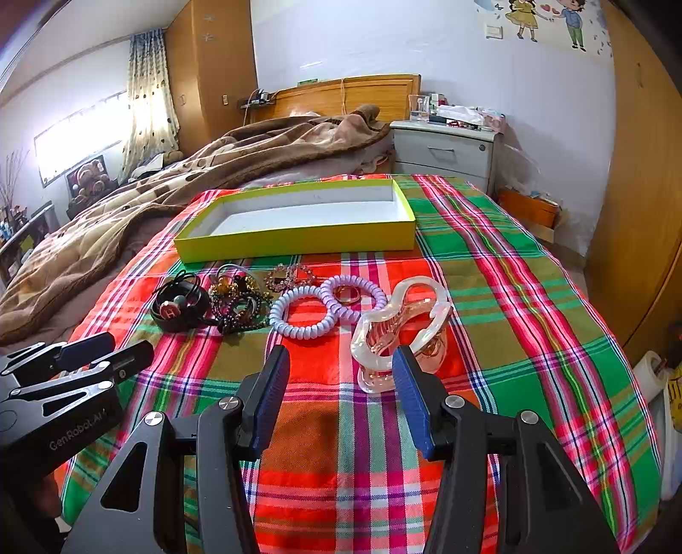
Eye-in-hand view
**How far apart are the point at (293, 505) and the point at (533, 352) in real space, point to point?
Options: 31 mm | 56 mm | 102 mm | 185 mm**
185 mm

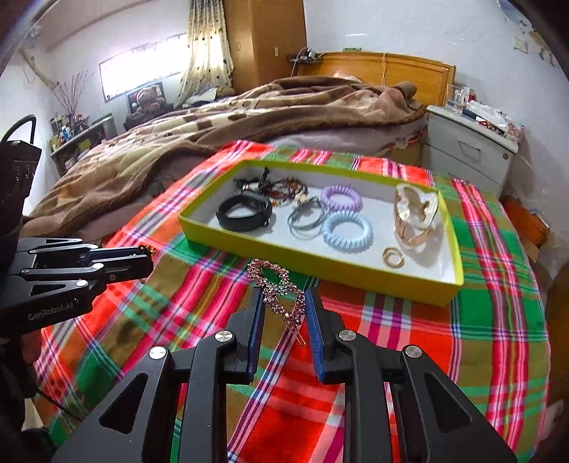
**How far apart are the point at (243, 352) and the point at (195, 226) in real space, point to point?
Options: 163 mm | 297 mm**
163 mm

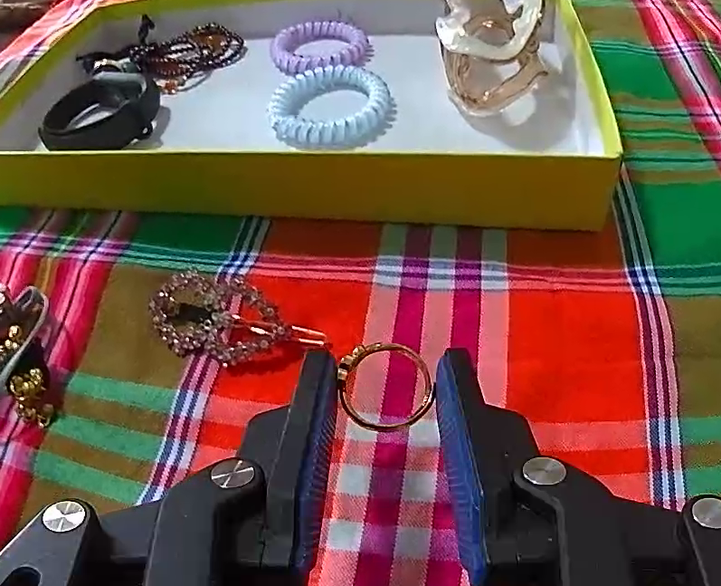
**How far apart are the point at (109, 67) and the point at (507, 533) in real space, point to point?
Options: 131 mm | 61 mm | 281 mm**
281 mm

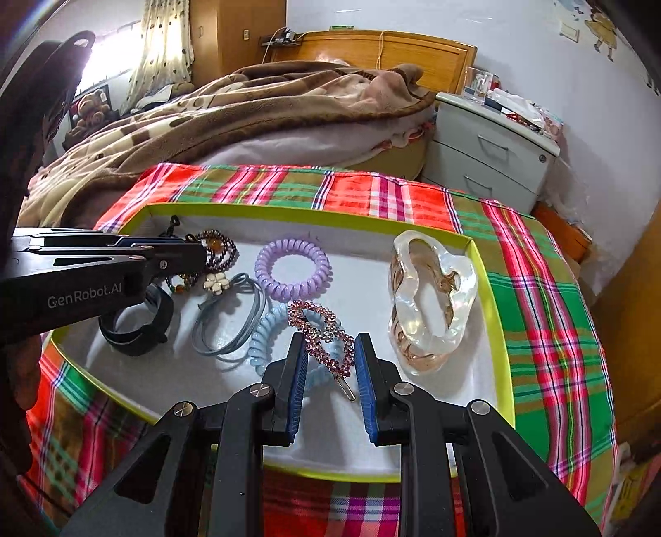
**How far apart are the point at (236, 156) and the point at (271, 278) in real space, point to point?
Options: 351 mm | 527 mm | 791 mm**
351 mm

